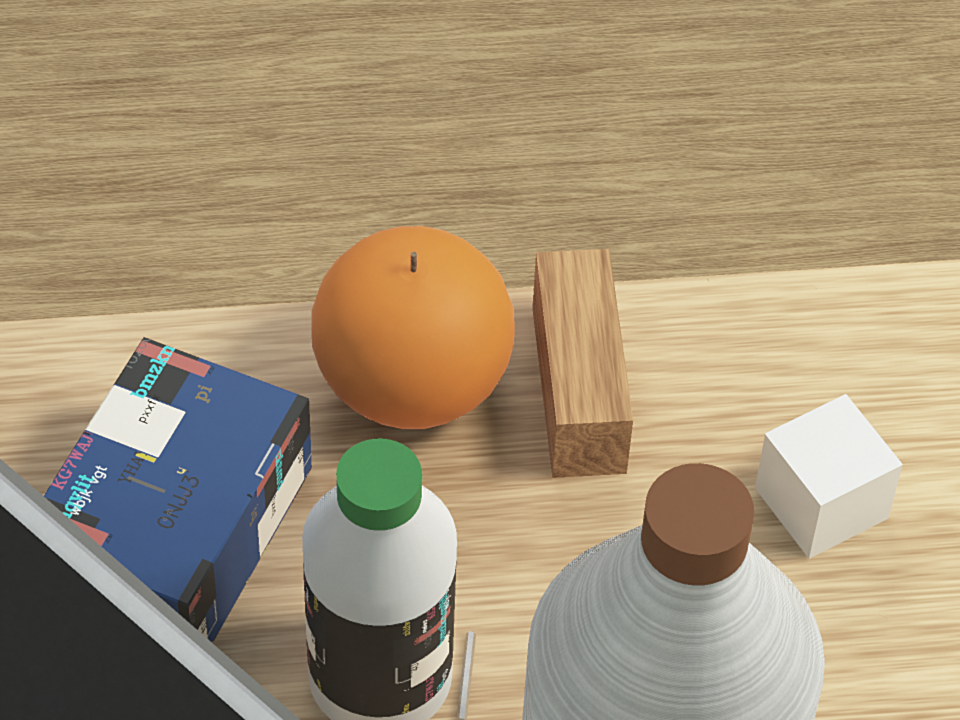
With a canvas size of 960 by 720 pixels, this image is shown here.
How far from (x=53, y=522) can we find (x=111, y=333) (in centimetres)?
26.3

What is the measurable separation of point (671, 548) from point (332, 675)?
314mm

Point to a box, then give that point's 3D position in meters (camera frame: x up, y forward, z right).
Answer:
[187, 477], at (-0.045, 1.095, -0.112)

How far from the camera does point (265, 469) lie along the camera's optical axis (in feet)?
3.604

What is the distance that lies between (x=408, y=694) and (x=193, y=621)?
86mm

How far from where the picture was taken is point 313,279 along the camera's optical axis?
227.5 cm

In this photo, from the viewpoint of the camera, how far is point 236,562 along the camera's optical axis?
3.617 feet

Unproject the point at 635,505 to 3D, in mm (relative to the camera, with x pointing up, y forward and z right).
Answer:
(-59, 1154, 63)

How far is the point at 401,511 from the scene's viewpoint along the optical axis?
989 millimetres

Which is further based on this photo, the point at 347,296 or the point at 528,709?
the point at 347,296

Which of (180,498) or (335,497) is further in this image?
(180,498)

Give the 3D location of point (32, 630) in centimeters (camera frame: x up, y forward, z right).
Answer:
(-9.1, 95.5, -15.0)

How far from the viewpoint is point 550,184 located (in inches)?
92.09

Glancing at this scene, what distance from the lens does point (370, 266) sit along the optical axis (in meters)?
1.129

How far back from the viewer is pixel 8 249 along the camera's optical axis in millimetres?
2285

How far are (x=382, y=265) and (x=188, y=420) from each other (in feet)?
0.322

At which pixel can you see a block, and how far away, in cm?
(581, 363), 114.8 cm

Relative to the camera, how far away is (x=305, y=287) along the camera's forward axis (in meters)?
2.270

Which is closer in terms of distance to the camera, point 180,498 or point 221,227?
point 180,498
